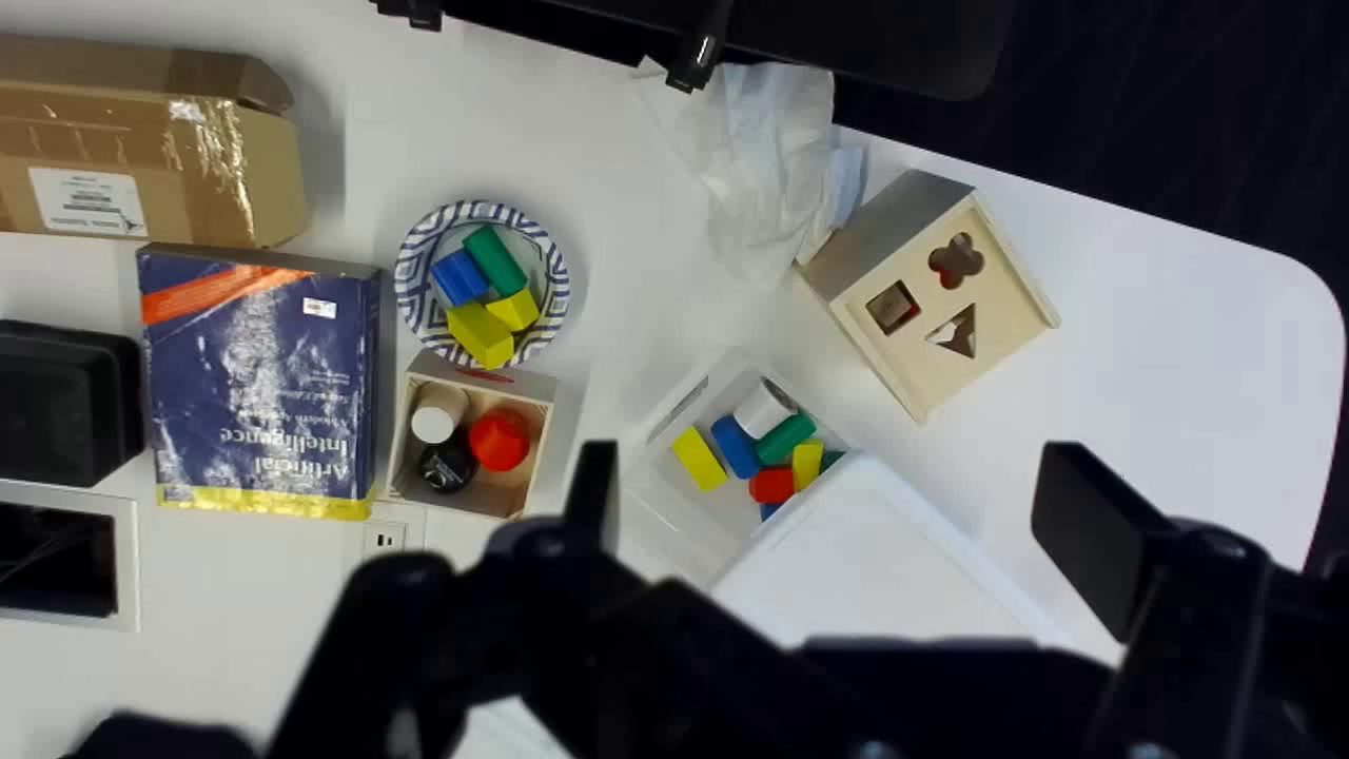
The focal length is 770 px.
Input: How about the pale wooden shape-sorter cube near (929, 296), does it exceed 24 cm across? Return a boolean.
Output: false
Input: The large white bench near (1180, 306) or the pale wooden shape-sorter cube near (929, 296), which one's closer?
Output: the pale wooden shape-sorter cube
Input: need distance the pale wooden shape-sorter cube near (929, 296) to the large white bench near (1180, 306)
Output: 13.1 in
